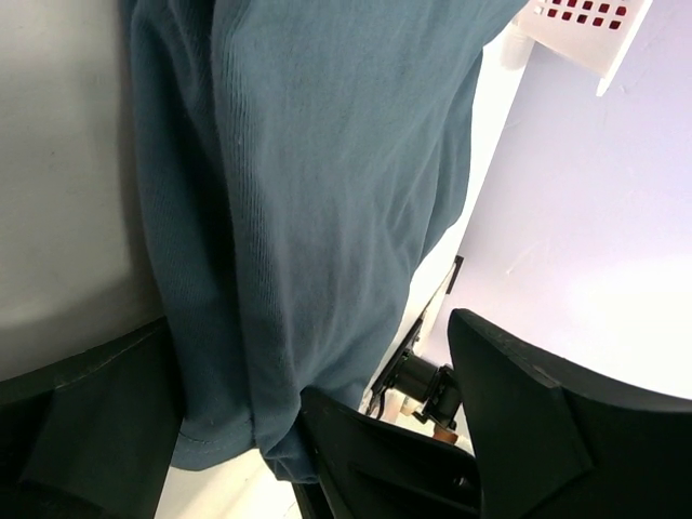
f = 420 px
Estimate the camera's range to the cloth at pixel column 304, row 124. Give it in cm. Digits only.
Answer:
11.5
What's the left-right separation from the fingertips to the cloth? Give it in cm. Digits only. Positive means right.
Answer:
-0.5
